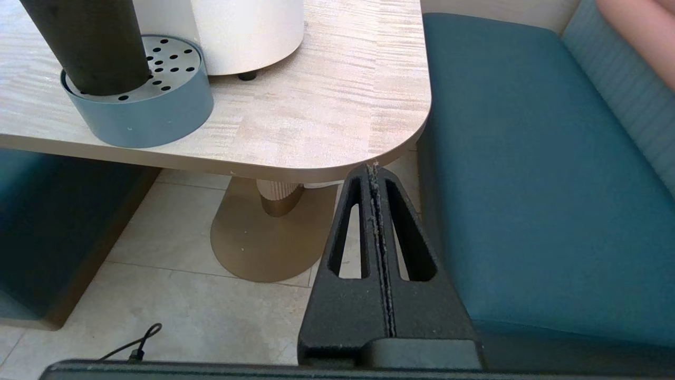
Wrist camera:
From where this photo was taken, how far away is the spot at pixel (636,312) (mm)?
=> 495 millimeters
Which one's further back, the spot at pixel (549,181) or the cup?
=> the spot at pixel (549,181)
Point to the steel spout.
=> This photo doesn't show any steel spout.
